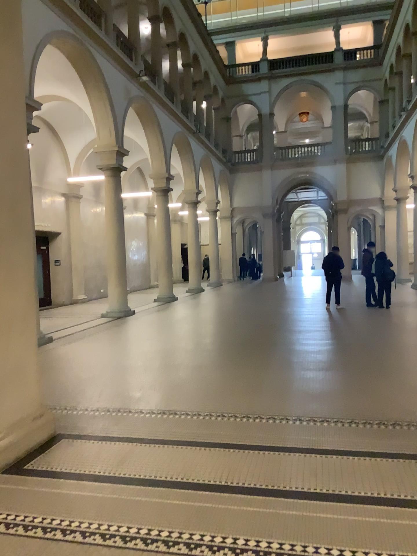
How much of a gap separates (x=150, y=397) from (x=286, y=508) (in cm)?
237

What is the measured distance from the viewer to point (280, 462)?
343cm

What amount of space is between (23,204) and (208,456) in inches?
102

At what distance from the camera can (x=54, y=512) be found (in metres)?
2.84

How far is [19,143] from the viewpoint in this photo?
13.1 feet

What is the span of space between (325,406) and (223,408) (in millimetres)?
1001

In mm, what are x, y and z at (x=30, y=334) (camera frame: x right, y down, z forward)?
(-1546, 546, 4016)

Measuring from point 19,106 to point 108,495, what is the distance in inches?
127

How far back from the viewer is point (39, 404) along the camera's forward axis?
4176 mm

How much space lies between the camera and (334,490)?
2.99 m

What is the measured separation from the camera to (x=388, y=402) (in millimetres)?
4504

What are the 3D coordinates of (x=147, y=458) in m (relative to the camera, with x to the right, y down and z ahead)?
(-0.47, 1.45, 3.59)

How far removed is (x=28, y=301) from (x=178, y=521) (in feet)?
7.33

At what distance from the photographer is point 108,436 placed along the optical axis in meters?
4.03

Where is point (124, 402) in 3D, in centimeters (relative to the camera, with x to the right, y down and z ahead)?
(-88, 136, 481)

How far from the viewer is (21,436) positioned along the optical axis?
3.73 meters

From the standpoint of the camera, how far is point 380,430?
3.95 metres
